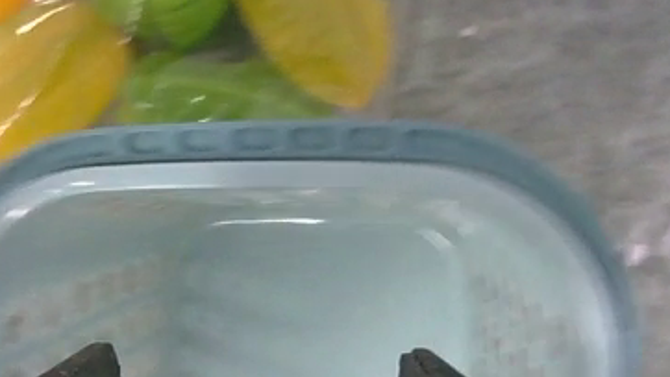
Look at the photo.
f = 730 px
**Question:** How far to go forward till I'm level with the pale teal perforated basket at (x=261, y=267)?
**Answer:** 158 mm

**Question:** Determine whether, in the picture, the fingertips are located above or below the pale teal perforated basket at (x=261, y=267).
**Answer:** below

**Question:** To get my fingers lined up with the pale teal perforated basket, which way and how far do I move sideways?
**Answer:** 10 mm left

